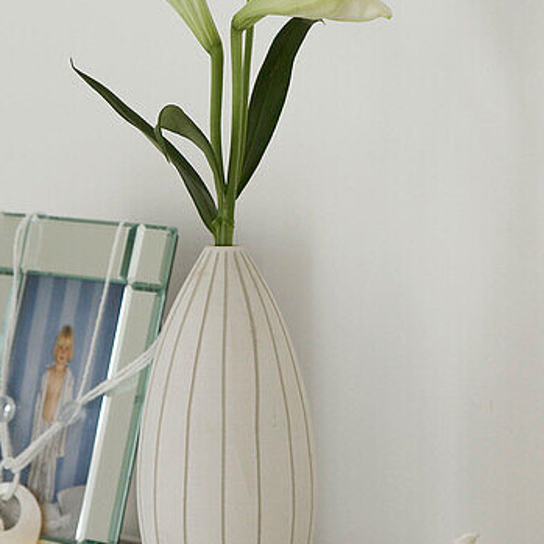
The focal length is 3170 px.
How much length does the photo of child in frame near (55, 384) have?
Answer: 0.16 m
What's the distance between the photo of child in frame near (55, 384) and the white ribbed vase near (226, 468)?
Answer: 0.24 m
